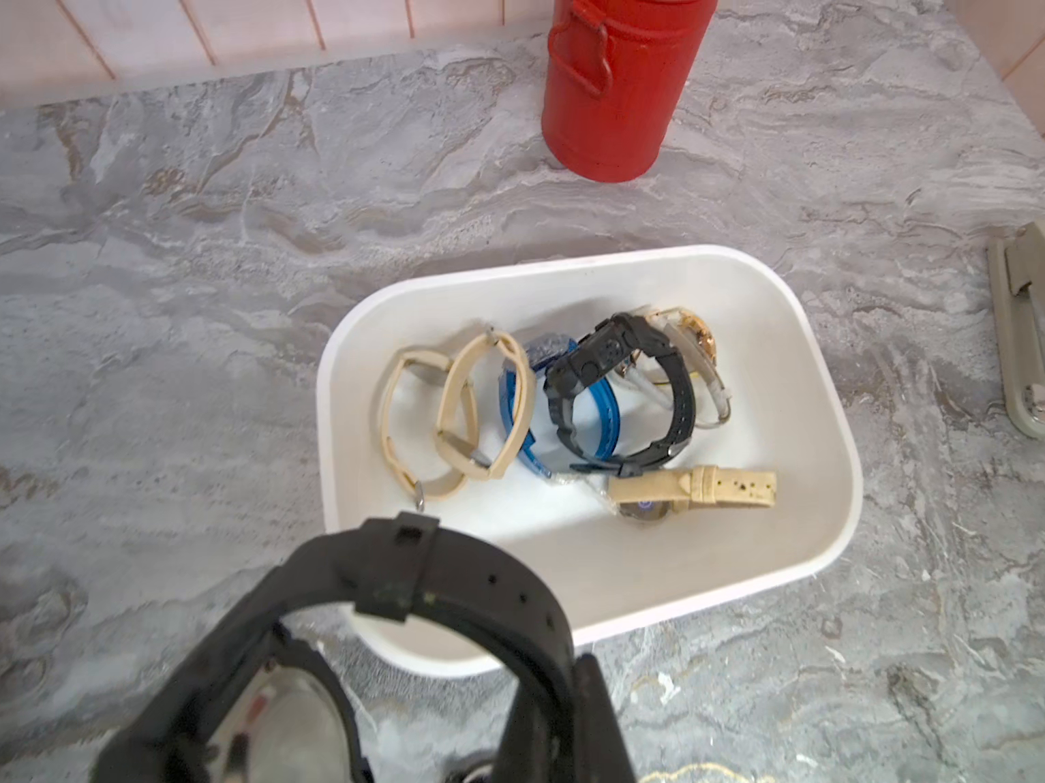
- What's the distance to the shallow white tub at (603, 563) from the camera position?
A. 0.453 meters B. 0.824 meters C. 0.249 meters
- C
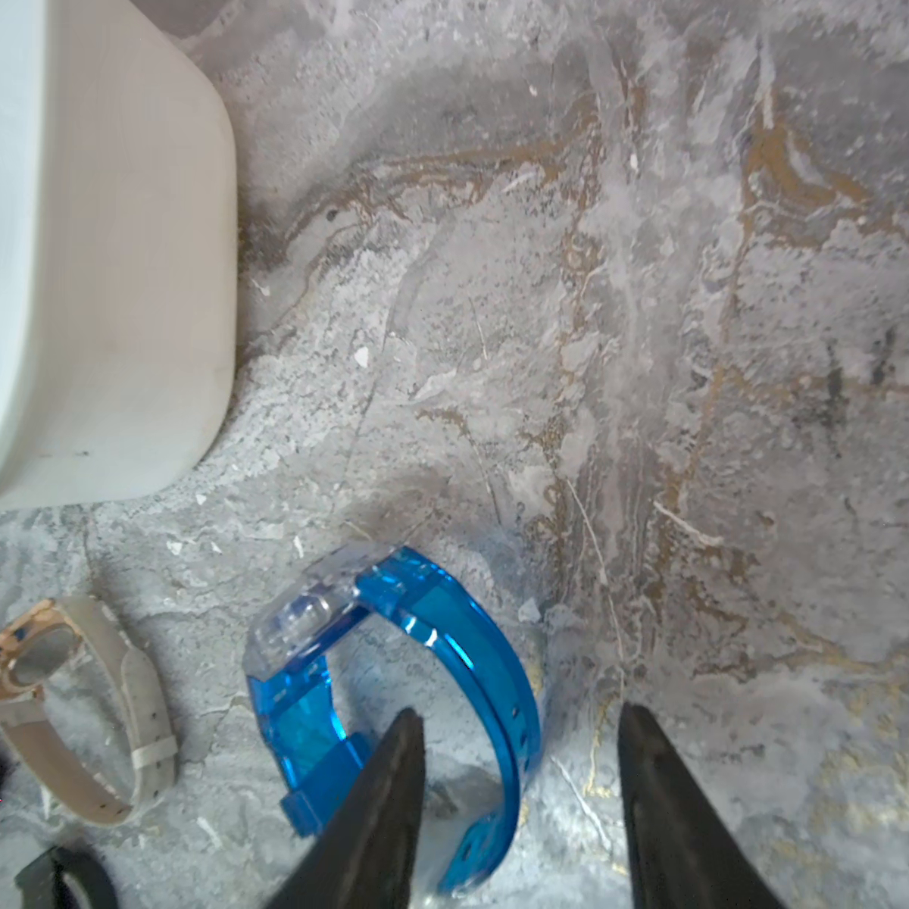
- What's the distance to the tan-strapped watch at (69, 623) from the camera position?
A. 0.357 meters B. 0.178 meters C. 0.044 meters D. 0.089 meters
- B
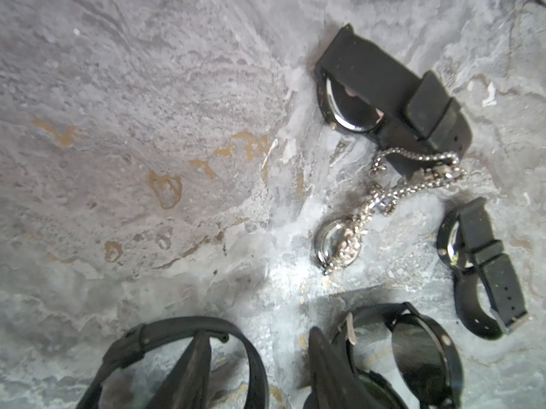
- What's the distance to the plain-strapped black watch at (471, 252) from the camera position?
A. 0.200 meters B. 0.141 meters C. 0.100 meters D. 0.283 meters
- B
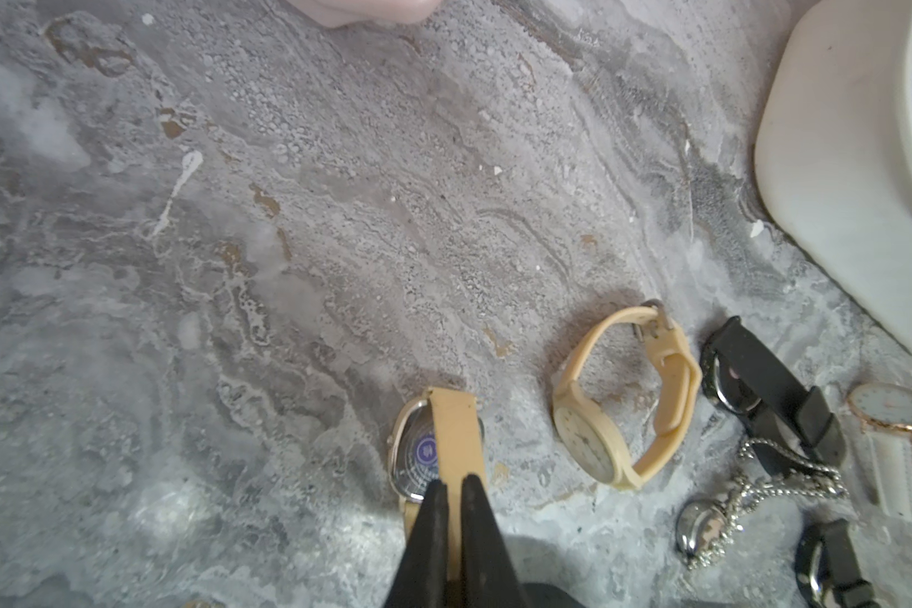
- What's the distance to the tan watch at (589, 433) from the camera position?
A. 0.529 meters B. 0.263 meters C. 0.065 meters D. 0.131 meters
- D
